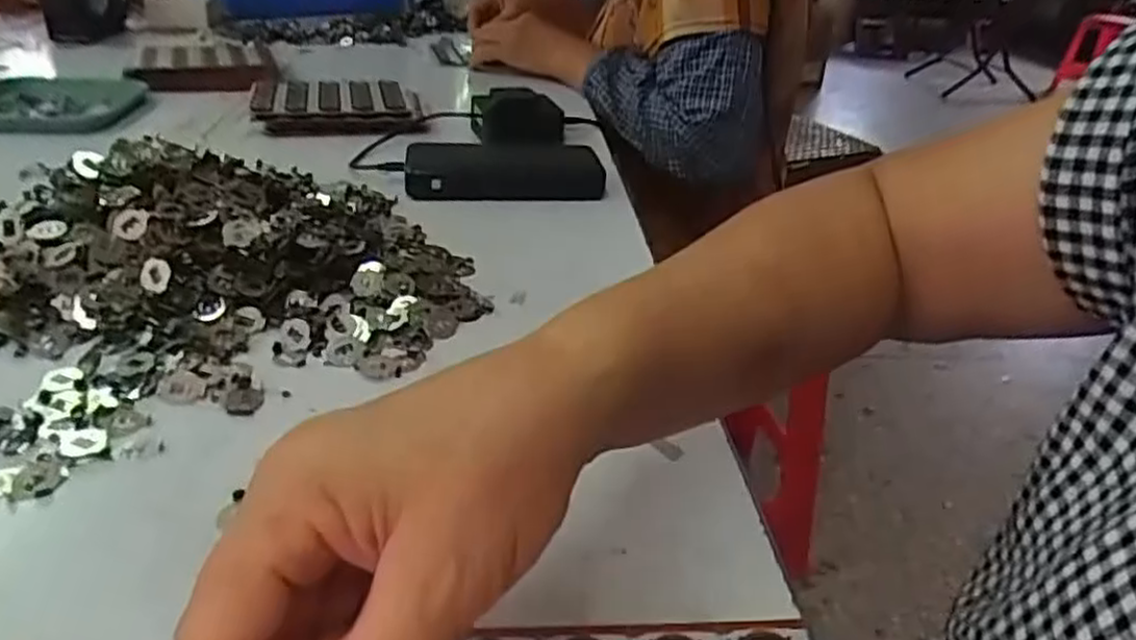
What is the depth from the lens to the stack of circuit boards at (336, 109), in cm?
73.8
